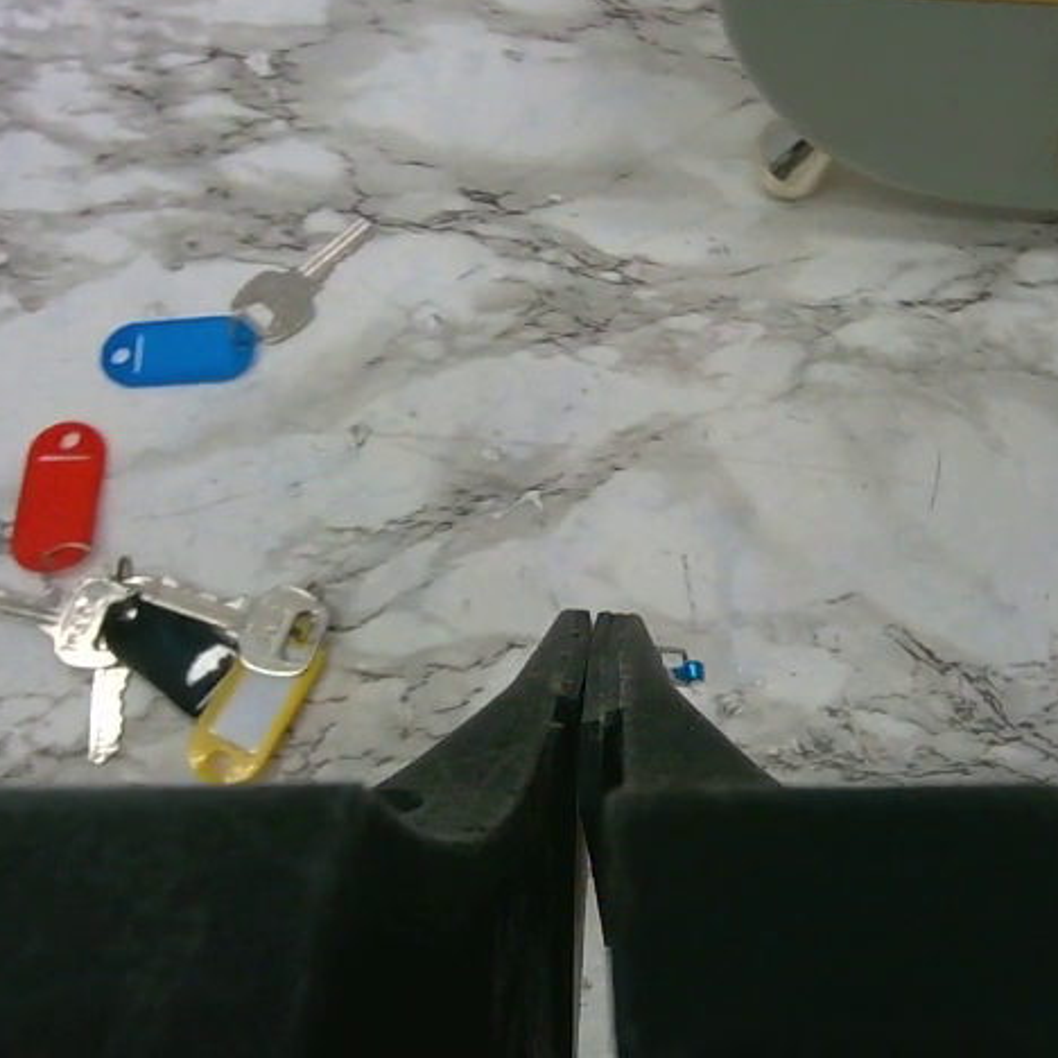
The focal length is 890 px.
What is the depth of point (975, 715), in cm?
25.0
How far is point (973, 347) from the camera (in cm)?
28.5
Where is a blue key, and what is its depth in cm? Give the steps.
Location: (204, 347)
Edges: (101, 358), (255, 345)
Size in the image = sqrt((255 - 101)**2 + (358 - 345)**2) = 155 px
True size ~ 4.9 cm
Distance = focal length * true size / size in the image = 890 * 4.9 / 155 = 28.1 cm
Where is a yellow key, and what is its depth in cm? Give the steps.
Location: (254, 706)
Edges: (218, 688), (286, 728)
Size in the image = sqrt((286 - 218)**2 + (728 - 688)**2) = 79 px
True size ~ 2.3 cm
Distance = focal length * true size / size in the image = 890 * 2.3 / 79 = 25.9 cm
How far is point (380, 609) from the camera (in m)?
0.257
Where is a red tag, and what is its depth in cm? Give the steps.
Location: (53, 539)
Edges: (20, 490), (98, 505)
Size in the image = sqrt((98 - 20)**2 + (505 - 490)**2) = 79 px
True size ~ 2.4 cm
Distance = focal length * true size / size in the image = 890 * 2.4 / 79 = 27.0 cm
